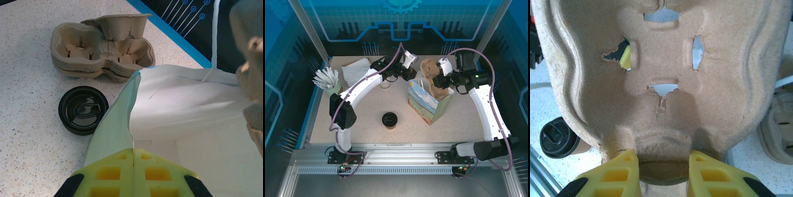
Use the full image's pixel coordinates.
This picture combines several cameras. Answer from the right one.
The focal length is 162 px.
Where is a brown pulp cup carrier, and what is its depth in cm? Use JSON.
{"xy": [665, 62], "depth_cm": 10.0}
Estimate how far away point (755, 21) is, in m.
0.07
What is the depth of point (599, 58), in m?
0.08
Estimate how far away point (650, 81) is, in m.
0.10
